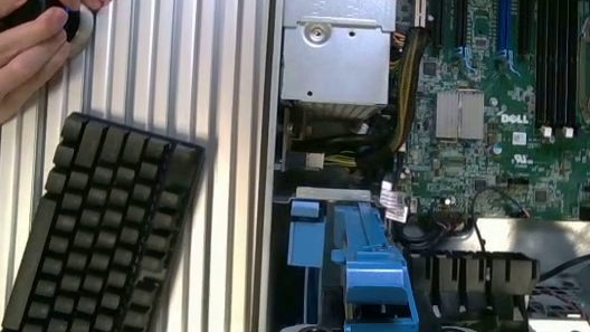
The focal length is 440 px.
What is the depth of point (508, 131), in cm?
40.5
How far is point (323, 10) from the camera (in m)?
0.255
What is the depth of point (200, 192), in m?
0.415
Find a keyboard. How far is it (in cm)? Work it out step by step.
Position in the image: (87, 272)
Edges: (26, 249), (159, 291)
Size in the image = sqrt((159 - 26)^2 + (291 - 249)^2) = 139 px
Real size: about 11.7 cm
Distance = focal length * real size / size in the image = 440 * 11.7 / 139 = 37.0 cm
